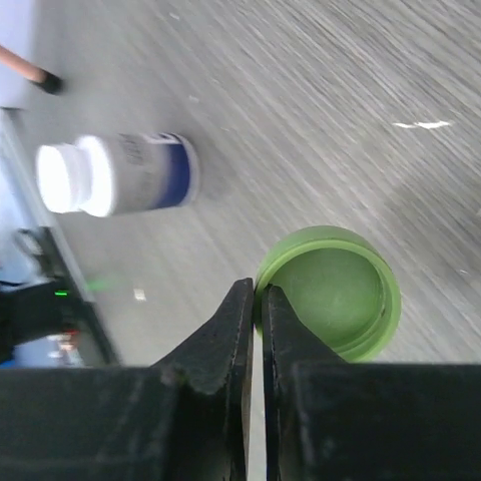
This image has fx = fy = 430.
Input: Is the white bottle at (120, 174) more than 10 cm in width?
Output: no
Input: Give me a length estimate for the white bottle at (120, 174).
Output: 9.7 cm
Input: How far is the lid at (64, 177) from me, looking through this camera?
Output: 24.0 cm
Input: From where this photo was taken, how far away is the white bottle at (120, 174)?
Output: 25.2 cm
